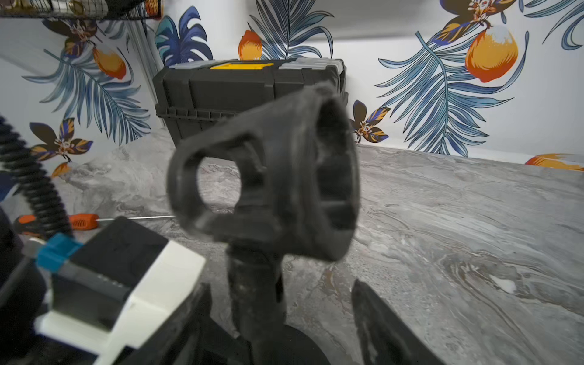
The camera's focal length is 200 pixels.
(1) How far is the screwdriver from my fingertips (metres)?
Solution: The gap from the gripper tips to the screwdriver is around 0.393 metres.
